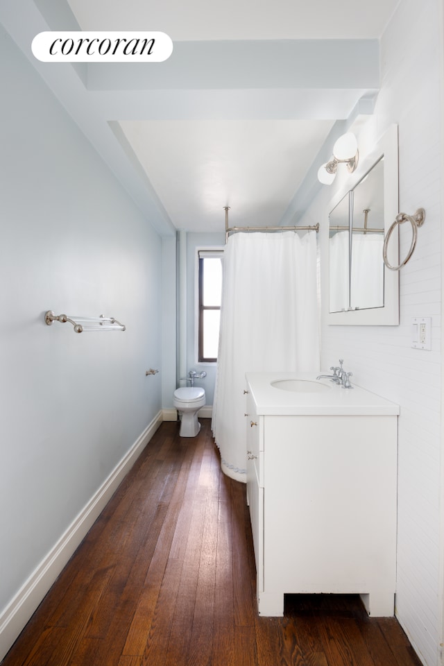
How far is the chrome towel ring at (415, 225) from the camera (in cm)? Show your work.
Endpoints: (419, 208), (397, 272)
True size ≈ 22.8 cm
Apparent size = √((419 − 397)² + (272 − 208)²) = 68 px
Focal length ≈ 340 px
Depth = focal length × true size ÷ apparent size = 340 × 22.8 ÷ 68 = 114.0 cm
